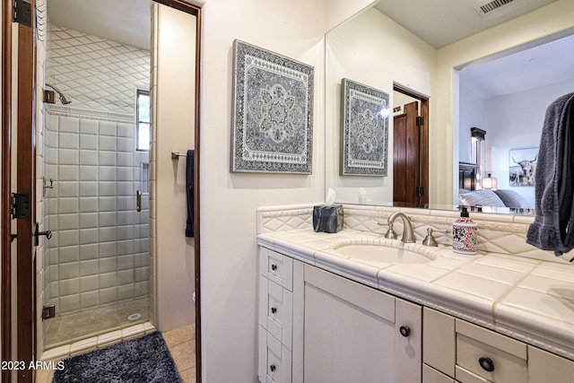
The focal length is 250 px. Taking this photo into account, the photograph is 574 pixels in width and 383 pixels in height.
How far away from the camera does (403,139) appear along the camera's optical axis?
1.34m

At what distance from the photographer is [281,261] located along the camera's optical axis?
1138mm

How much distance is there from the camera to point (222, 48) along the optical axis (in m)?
1.20

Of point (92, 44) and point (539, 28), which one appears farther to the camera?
point (92, 44)

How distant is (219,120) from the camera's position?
3.89ft

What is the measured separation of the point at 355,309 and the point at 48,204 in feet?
8.21

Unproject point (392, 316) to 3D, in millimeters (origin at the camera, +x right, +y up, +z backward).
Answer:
(295, -349, -691)

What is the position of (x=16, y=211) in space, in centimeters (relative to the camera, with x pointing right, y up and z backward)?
(-96, -7, -88)

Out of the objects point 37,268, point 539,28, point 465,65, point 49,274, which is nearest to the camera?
point 539,28

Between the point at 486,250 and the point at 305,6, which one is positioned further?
the point at 305,6

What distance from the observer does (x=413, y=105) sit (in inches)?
50.3

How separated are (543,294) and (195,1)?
63.2 inches

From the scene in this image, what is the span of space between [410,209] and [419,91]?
1.97 ft

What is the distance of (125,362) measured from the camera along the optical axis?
154cm

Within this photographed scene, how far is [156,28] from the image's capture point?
1.78m

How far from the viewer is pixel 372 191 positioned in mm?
1508

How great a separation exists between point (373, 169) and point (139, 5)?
212cm

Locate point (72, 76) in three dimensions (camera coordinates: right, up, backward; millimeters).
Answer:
(-1840, 984, -2117)

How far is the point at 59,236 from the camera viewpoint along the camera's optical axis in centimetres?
209

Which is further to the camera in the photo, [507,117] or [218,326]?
[218,326]

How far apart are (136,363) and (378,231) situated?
167 centimetres

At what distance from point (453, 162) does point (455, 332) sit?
0.80 metres

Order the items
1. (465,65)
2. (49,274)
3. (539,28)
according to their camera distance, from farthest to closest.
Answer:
(49,274) > (465,65) > (539,28)
